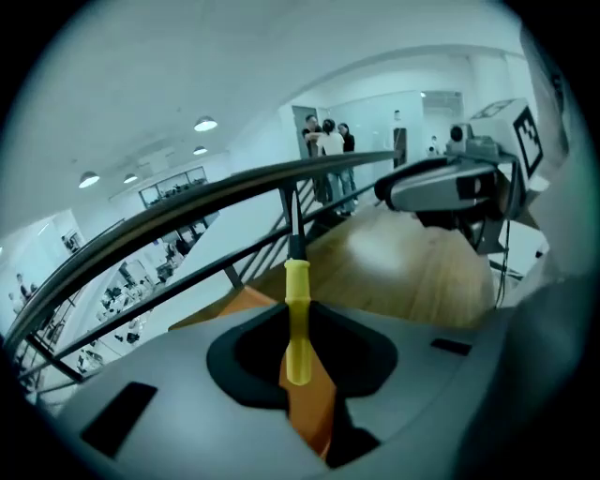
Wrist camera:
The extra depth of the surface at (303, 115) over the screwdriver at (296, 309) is 2.70 metres.
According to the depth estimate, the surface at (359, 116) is 2.71 metres from the camera.
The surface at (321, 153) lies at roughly 2.01 metres from the camera.
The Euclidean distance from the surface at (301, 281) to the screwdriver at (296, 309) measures 0.02 metres.
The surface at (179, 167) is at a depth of 3.78 metres.
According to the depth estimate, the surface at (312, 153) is 2.25 metres from the camera.
